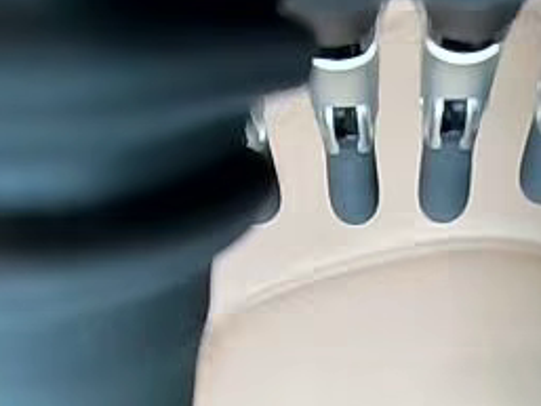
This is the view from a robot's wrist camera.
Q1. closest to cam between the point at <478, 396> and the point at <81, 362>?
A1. The point at <81, 362>

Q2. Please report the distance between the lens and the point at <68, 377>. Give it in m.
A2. Approx. 0.05 m

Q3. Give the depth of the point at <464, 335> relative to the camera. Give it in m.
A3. Approx. 0.40 m

